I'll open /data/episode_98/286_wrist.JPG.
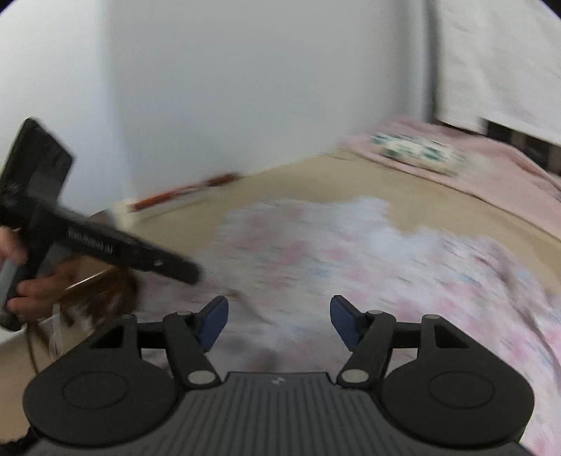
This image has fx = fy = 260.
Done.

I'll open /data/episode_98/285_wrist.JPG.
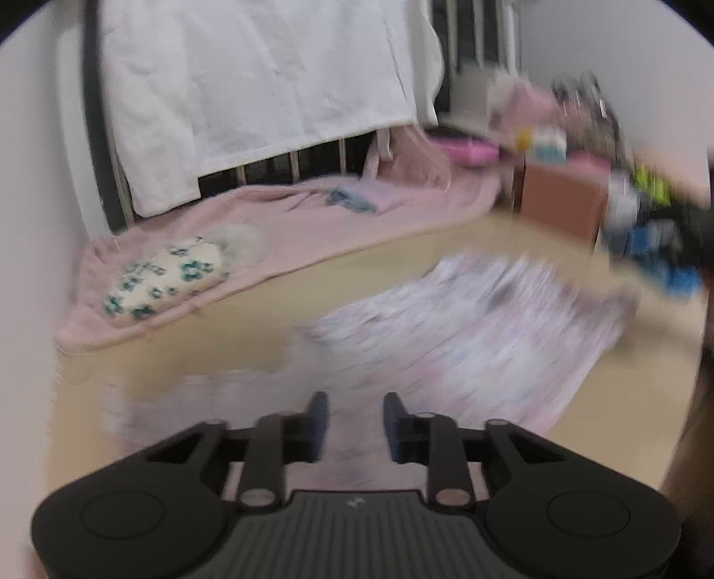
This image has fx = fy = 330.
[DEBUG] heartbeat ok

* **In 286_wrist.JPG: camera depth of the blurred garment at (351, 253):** 25.6 cm
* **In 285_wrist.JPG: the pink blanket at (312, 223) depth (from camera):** 55.0 cm
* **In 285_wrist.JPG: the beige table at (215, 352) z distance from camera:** 32.4 cm
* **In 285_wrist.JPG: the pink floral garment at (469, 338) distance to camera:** 29.3 cm
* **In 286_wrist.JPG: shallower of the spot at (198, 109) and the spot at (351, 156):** The spot at (198, 109)
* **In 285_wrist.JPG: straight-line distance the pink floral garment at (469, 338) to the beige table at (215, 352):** 25.4 cm
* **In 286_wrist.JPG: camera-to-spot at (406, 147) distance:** 43.4 cm
